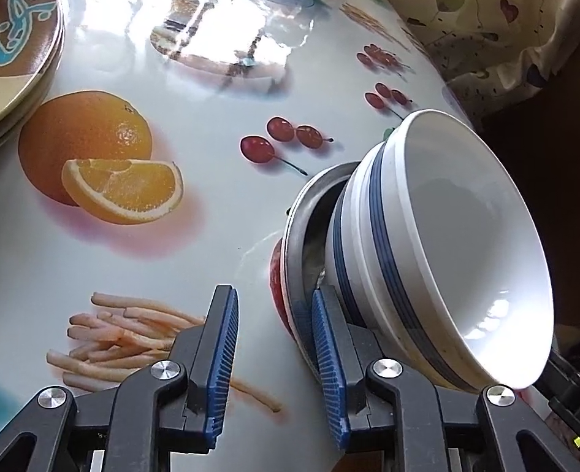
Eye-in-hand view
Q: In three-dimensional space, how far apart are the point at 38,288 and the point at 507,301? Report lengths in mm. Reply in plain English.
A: ~198 mm
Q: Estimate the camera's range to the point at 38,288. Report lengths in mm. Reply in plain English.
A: Depth: 118 mm.
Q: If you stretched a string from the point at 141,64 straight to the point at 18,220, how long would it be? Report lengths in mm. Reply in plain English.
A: I'd say 112 mm.
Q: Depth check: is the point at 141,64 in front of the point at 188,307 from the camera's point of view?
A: No.
